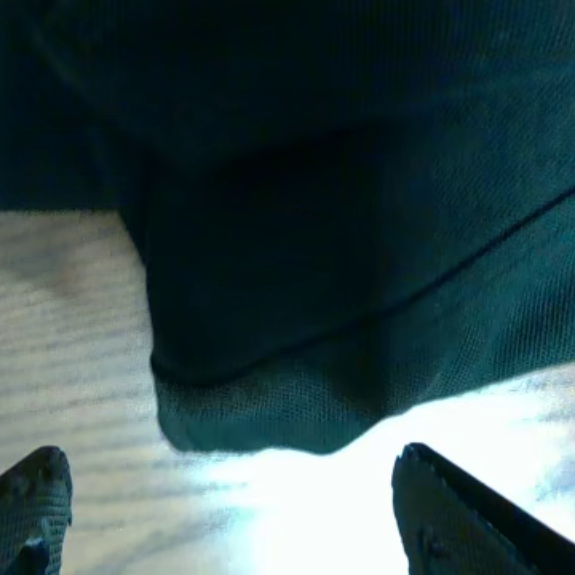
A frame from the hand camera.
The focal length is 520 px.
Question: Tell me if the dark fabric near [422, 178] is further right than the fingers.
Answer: Yes

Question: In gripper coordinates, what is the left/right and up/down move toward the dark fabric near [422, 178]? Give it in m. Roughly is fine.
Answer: Move the gripper 0.04 meters to the right and 0.05 meters up.

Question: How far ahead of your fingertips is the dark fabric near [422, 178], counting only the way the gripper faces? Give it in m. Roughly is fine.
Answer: Close to 0.03 meters.

